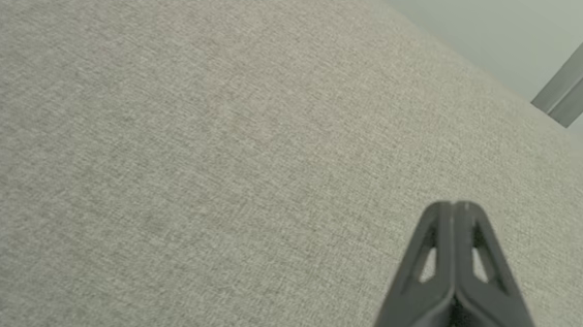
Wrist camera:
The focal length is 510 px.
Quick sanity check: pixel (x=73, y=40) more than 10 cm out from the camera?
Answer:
Yes
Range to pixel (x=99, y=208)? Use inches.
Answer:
8 in
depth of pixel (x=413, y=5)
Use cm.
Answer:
72 cm
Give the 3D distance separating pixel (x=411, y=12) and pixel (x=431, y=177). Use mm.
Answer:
517 mm
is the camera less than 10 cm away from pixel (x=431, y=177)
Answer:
No
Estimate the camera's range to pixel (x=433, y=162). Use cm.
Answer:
29 cm
